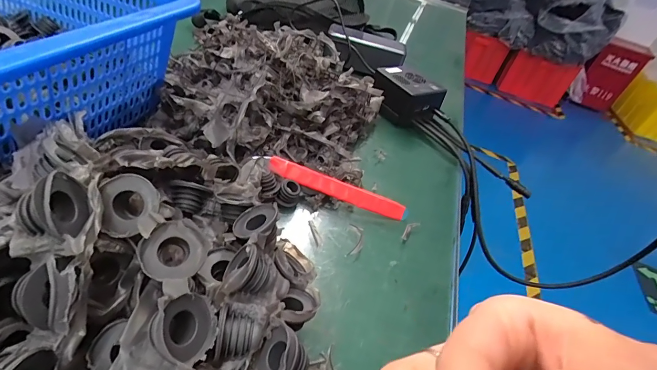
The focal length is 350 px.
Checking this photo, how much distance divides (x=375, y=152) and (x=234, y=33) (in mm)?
206

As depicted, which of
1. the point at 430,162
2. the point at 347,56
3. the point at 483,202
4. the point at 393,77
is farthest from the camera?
the point at 483,202

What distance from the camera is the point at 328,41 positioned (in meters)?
0.392

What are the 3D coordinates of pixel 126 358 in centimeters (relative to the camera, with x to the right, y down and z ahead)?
(-8.7, 7.5, 15.3)

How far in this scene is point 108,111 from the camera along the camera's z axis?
29.7cm

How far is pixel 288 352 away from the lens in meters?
0.164

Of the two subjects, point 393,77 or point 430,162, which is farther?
point 393,77

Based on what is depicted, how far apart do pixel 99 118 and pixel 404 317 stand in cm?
29.2

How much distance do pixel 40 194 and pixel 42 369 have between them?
0.066 meters

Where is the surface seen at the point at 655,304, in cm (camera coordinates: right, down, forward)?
(129.9, 47.6, 140.0)

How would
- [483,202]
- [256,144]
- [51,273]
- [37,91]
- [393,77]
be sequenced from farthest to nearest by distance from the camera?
[483,202] > [393,77] > [256,144] > [37,91] > [51,273]

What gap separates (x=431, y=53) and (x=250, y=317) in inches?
58.68

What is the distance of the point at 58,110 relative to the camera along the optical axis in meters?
0.247

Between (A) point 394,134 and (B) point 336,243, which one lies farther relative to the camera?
(A) point 394,134

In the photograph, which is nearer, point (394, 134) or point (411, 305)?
point (411, 305)

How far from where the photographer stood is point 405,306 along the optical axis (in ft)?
0.886

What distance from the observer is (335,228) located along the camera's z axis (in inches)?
12.30

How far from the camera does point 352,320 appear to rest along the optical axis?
251 millimetres

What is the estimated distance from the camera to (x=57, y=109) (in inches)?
9.69

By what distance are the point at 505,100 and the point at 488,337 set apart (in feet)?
8.912

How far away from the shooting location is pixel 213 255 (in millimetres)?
206

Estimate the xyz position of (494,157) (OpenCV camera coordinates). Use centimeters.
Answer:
(89.1, -14.7, 188.9)

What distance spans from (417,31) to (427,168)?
1038 millimetres
